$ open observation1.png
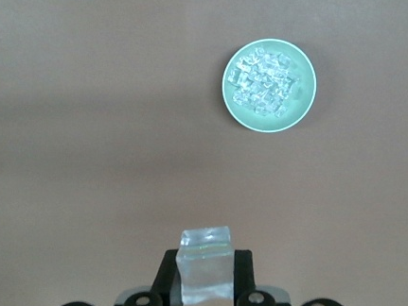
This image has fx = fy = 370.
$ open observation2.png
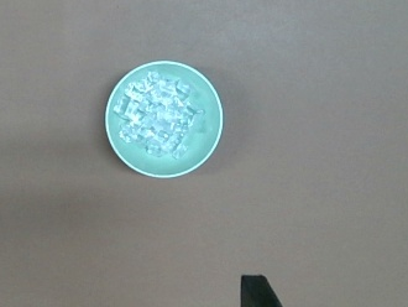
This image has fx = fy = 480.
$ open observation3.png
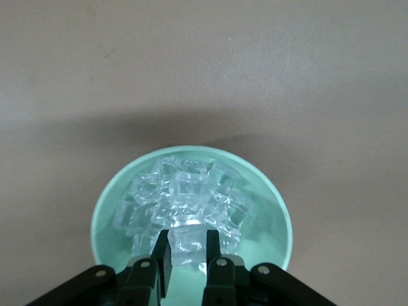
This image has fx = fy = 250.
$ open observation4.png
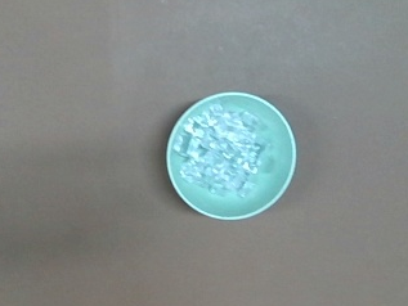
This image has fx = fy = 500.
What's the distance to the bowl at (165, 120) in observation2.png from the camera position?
57.3 cm.
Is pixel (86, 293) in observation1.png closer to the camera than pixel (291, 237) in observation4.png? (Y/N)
N.
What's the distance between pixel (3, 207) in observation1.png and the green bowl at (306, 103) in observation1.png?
55.0 cm.
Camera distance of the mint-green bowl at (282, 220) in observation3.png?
16.4 cm.
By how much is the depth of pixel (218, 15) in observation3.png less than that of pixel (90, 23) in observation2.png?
38.4 cm.
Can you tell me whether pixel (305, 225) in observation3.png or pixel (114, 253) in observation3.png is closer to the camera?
Pixel (114, 253) in observation3.png.
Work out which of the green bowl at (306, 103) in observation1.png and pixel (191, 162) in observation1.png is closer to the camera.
The green bowl at (306, 103) in observation1.png.
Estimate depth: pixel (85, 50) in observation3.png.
19.0 cm.
